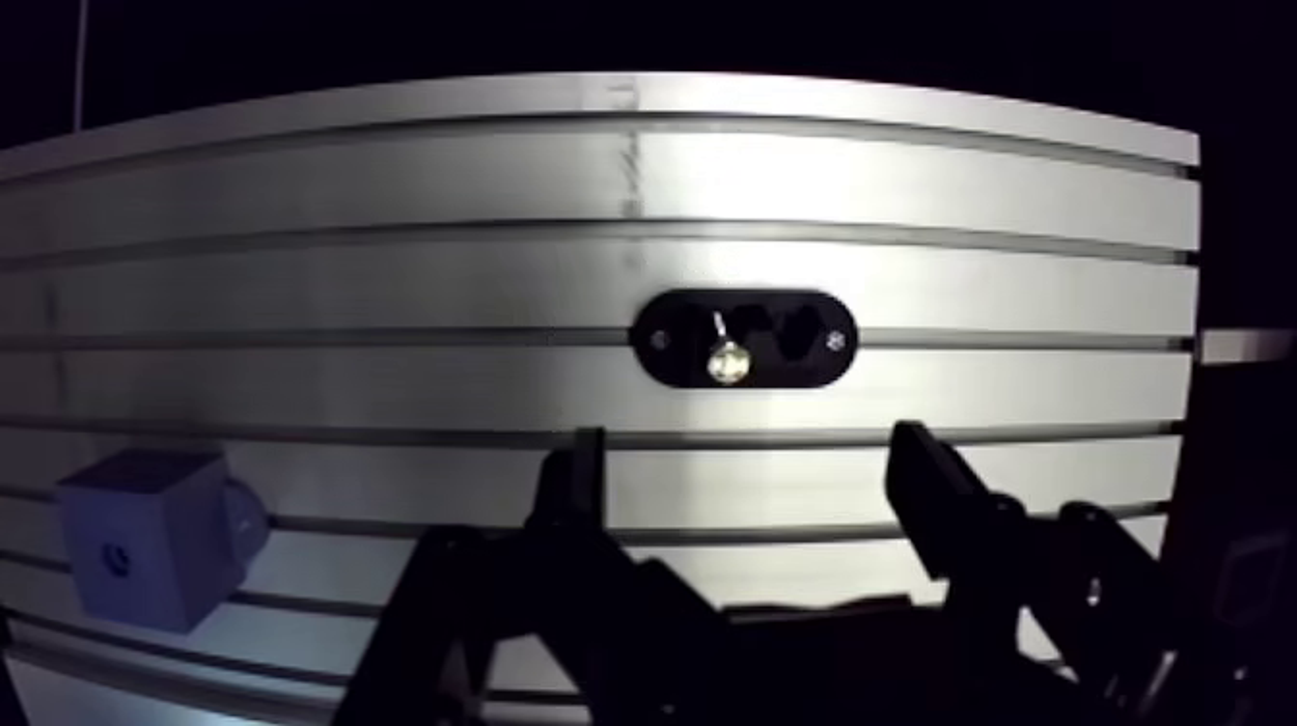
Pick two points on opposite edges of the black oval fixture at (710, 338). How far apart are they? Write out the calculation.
True span ≈ 10.7 cm
Edge pixels: (628, 338), (859, 338)
Span in pixels = 859 - 628 = 231 px
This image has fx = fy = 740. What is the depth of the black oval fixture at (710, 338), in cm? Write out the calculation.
Distance from the camera = focal length × true span / span in pixels = 740 × 10.7 / 231 = 34.3 cm
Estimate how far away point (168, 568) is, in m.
0.297
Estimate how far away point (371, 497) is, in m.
0.362
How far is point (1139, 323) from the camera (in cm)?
33.6
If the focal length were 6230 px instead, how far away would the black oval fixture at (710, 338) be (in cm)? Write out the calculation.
Distance from the camera = focal length × true span / span in pixels = 6230 × 10.7 / 231 = 288.6 cm
